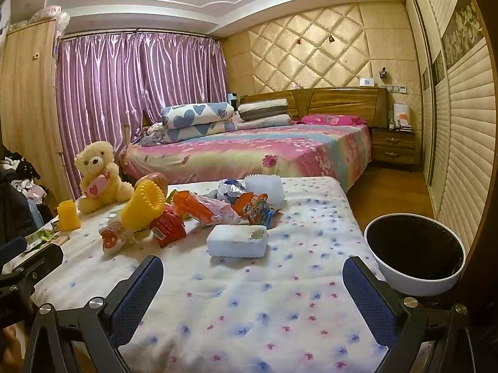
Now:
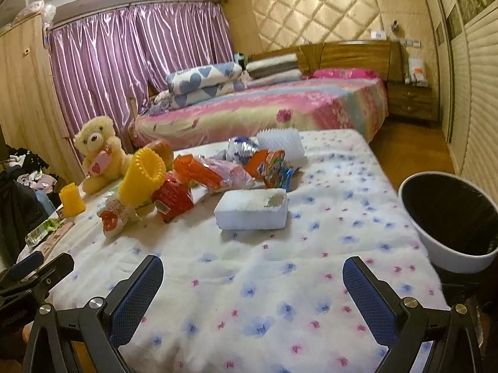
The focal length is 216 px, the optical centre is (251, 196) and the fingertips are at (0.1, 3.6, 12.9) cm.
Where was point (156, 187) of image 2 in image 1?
[156, 215]
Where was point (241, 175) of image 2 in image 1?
[229, 213]
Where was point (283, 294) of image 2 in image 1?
[261, 306]
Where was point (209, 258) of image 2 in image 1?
[200, 277]
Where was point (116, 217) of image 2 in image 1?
[116, 237]
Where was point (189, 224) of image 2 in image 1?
[182, 250]
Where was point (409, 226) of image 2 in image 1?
[369, 258]
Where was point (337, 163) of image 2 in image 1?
[312, 207]
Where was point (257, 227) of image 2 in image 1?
[241, 255]
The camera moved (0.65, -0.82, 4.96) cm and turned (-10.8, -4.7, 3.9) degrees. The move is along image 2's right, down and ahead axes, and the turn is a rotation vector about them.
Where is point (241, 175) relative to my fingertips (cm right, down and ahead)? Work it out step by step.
Same point in image 1: (229, 213)
Lens distortion: small
With the camera's turn undone = (229, 213) rotated by (10.8, 4.7, -3.9) degrees = (247, 173)
Parallax in x = 247 − 241 = 6 px, too small to triangulate
Depth by eye ≈ 27.9 cm
Right of the camera = (x − centre x) × depth ÷ focal length = (241 − 251) × 27.9 ÷ 216 = -1.3 cm
Down from the camera = (y − centre y) × depth ÷ focal length = (175 − 196) × 27.9 ÷ 216 = -2.7 cm
Offset = (right, down, depth) − fingertips = (-1.3, -2.7, 27.9) − (0.1, 3.6, 12.9) = (-1.4, -6.3, 15.0) cm
Between the fingers? no
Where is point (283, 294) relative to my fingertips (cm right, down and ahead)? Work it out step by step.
Same point in image 1: (261, 306)
Lens distortion: too large to triangulate
Depth by eye ≈ 15.3 cm
Right of the camera ≈ 2.4 cm
Down from the camera ≈ 7.7 cm
Offset = (right, down, depth) − fingertips = (2.4, 7.7, 15.3) − (0.1, 3.6, 12.9) = (2.3, 4.1, 2.4) cm
Between the fingers? no
